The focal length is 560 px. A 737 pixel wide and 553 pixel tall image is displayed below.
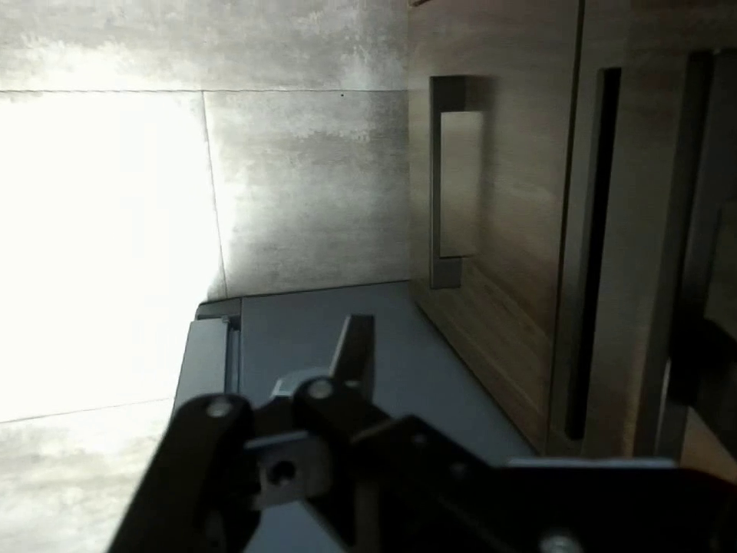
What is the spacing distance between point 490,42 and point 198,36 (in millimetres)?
449

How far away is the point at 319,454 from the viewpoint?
4.52 inches

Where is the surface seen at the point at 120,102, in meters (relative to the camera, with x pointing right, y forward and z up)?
(-0.322, 0.772, 0.228)

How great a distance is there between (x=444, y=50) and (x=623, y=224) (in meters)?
0.37

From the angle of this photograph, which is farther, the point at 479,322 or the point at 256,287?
the point at 256,287

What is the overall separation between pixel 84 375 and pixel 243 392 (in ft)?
1.28

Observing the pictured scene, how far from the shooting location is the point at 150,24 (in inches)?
29.54

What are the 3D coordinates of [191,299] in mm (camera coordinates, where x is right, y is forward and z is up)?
(-263, 872, -34)

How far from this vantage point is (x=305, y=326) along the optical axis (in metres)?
0.77

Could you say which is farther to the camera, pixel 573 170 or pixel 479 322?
pixel 479 322

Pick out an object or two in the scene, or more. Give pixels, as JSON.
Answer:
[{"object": "handle", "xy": [691, 192]}]

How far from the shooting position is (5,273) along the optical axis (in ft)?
2.67

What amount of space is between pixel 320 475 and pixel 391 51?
0.79 metres

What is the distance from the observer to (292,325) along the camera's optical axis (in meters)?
0.77

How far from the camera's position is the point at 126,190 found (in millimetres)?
808

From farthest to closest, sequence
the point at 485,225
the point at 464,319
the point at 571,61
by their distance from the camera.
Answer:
the point at 464,319
the point at 485,225
the point at 571,61

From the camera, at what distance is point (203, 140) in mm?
806

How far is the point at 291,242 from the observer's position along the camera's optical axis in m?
0.87
